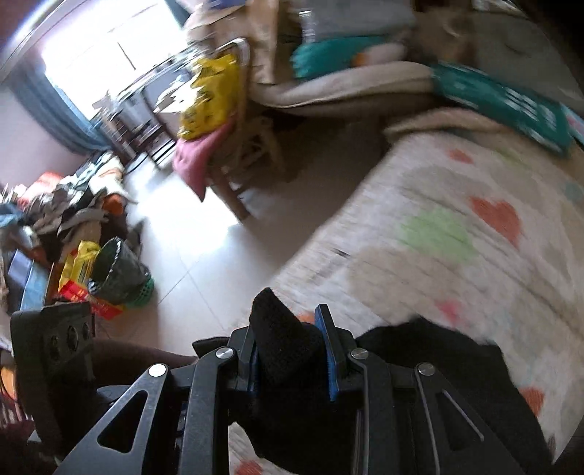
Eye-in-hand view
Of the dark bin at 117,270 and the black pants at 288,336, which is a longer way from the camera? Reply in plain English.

Looking at the dark bin at 117,270 and the black pants at 288,336, the one further back is the dark bin.

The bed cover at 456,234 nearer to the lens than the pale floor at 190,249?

Yes

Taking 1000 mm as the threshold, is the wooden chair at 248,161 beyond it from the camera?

No

